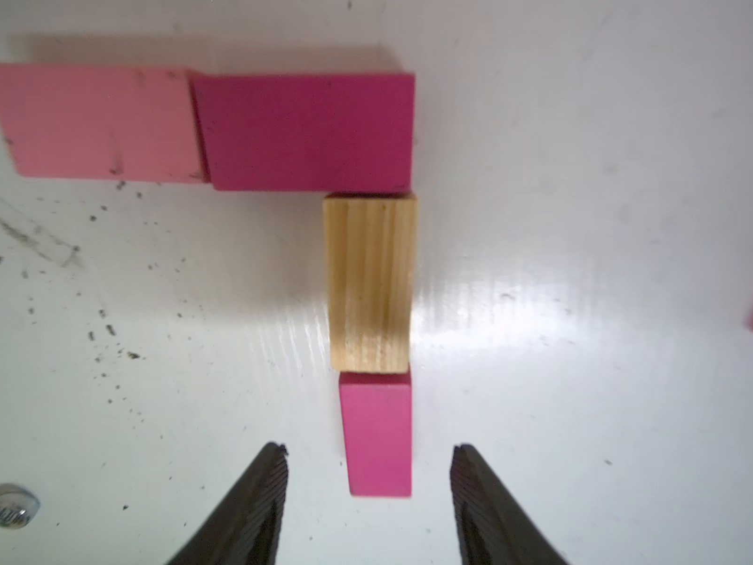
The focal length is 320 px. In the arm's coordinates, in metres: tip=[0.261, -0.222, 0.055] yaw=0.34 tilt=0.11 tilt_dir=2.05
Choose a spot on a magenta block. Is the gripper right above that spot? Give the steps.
Magenta block: pixel (377, 413)
Going straight down, the gripper lands at: (372, 393)
Gap right in the picture ≈ 0.002 m
Gap up in the picture ≈ -0.009 m
Picture right, in the arm's axes = (cos(yaw), sin(yaw)) = (cos(0.34), sin(0.34)) = (0.943, 0.333)
Picture up, in the arm's axes = (-sin(yaw), cos(yaw)) = (-0.333, 0.943)
Move = gap right × picture right + gap up × picture up = 0.002 × (0.943, 0.333) + (-0.009) × (-0.333, 0.943) = (0.005, -0.008) m
New position = tip + move = (0.261, -0.222) + (0.005, -0.008) = (0.266, -0.230) m
Distance to move = √(0.005² + (-0.008)²) = 0.009 m
Lined up (within 0.02 m)? 0.009 < 0.02, so yes
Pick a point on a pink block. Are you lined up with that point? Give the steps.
Pink block: pixel (91, 122)
Going straight down, the gripper lands at: (372, 393)
Gap right in the picture ≈ -0.080 m
Gap up in the picture ≈ 0.090 m
Picture right, in the arm's axes = (cos(yaw), sin(yaw)) = (cos(0.34), sin(0.34)) = (0.943, 0.333)
Picture up, in the arm's axes = (-sin(yaw), cos(yaw)) = (-0.333, 0.943)
Move = gap right × picture right + gap up × picture up = -0.080 × (0.943, 0.333) + 0.090 × (-0.333, 0.943) = (-0.105, 0.058) m
New position = tip + move = (0.261, -0.222) + (-0.105, 0.058) = (0.156, -0.164) m
Distance to move = √((-0.105)² + 0.058²) = 0.120 m
Lined up (within 0.02 m)? 0.120 ≥ 0.02, so no
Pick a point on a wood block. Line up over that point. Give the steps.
Wood block: pixel (370, 226)
Going straight down, the gripper lands at: (372, 393)
Gap right in the picture ≈ 0.000 m
Gap up in the picture ≈ 0.062 m
Picture right, in the arm's axes = (cos(yaw), sin(yaw)) = (cos(0.34), sin(0.34)) = (0.943, 0.333)
Picture up, in the arm's axes = (-sin(yaw), cos(yaw)) = (-0.333, 0.943)
Move = gap right × picture right + gap up × picture up = 0.000 × (0.943, 0.333) + 0.062 × (-0.333, 0.943) = (-0.021, 0.058) m
New position = tip + move = (0.261, -0.222) + (-0.021, 0.058) = (0.240, -0.164) m
Distance to move = √((-0.021)² + 0.058²) = 0.062 m
Already lined up (within 0.02 m)? 0.062 ≥ 0.02, so no
